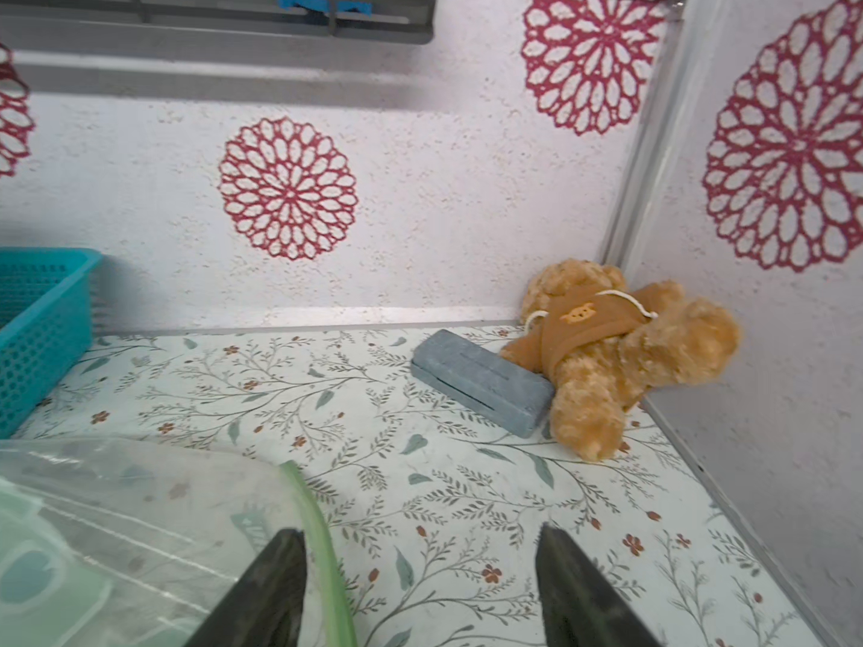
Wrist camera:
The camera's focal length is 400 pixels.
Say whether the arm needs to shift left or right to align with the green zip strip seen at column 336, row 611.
left
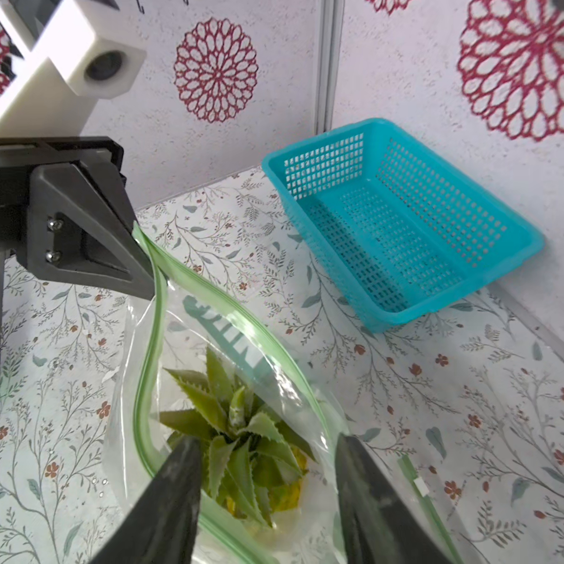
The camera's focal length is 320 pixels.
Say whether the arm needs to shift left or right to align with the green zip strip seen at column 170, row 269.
left
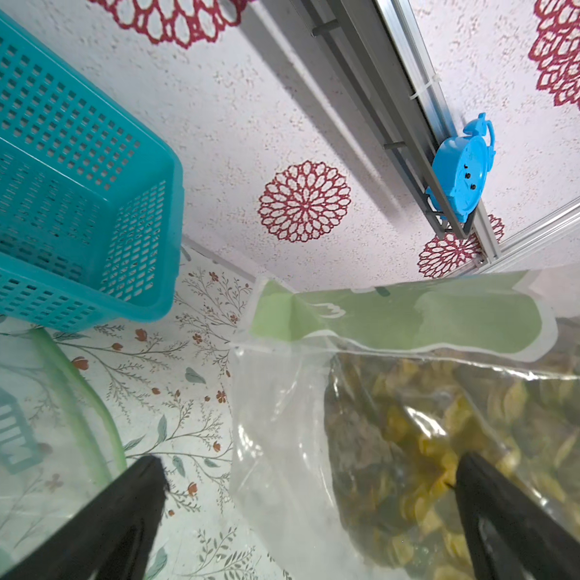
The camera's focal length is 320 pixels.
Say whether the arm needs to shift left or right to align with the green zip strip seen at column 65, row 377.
left
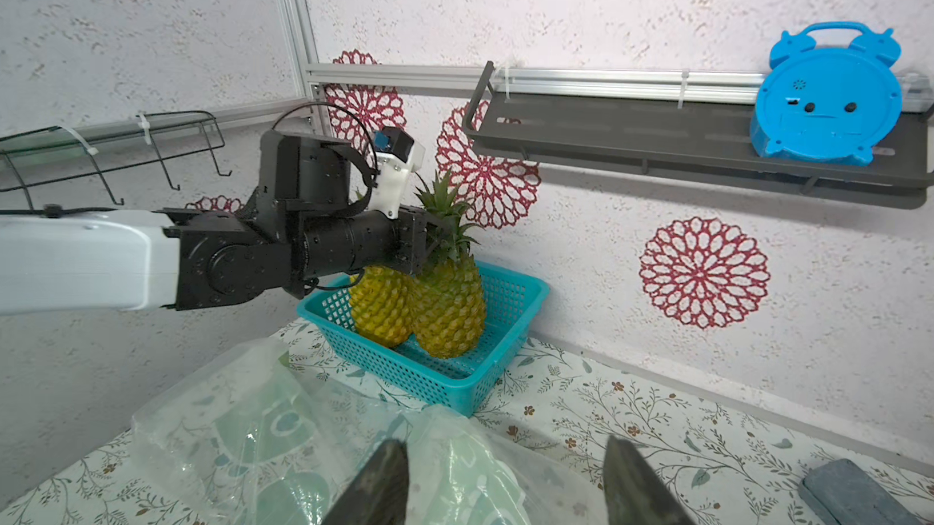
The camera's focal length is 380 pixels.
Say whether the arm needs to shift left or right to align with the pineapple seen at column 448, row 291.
left
